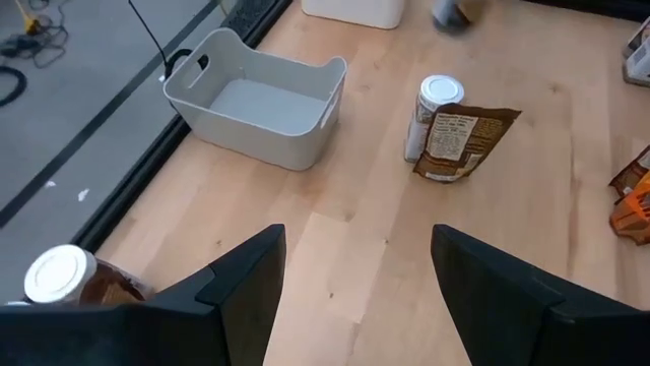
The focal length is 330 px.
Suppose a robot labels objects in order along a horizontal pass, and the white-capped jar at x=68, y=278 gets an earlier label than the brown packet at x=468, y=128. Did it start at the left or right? Left
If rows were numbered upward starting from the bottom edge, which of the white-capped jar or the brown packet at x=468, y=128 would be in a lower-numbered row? The white-capped jar
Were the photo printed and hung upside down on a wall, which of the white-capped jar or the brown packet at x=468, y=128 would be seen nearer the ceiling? The white-capped jar
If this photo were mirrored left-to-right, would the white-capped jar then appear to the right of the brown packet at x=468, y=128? Yes
